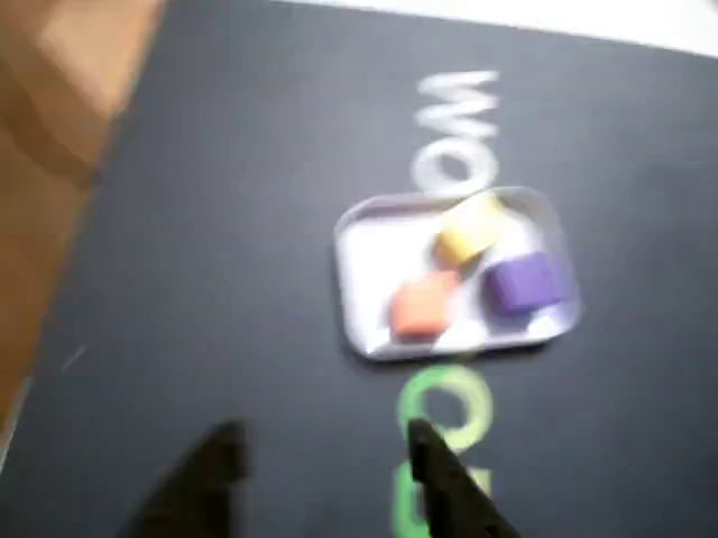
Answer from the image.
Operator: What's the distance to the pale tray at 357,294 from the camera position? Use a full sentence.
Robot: As far as I can tell, the pale tray at 357,294 is 208 mm from the camera.
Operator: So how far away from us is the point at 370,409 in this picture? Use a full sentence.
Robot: The point at 370,409 appears at a camera distance of 192 mm.
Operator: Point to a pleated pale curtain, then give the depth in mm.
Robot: The camera can't see the pleated pale curtain from here.
